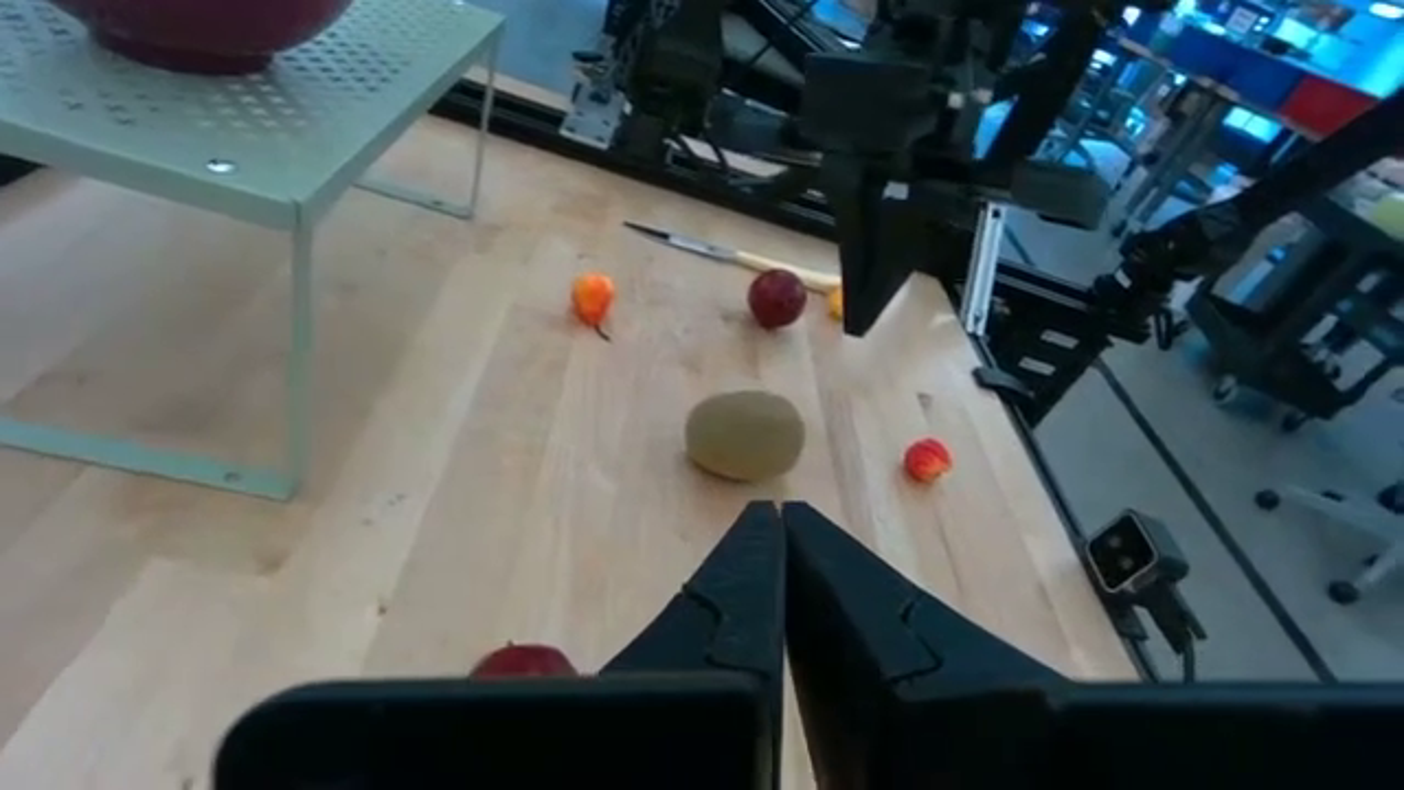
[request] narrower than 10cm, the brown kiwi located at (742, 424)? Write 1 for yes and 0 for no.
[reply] 1
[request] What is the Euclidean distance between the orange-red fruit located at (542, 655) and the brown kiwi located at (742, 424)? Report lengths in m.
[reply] The distance is about 0.191m.
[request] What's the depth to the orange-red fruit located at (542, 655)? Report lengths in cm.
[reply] I'd estimate 27.4cm.
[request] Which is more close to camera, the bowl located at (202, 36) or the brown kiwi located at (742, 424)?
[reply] That's the bowl.
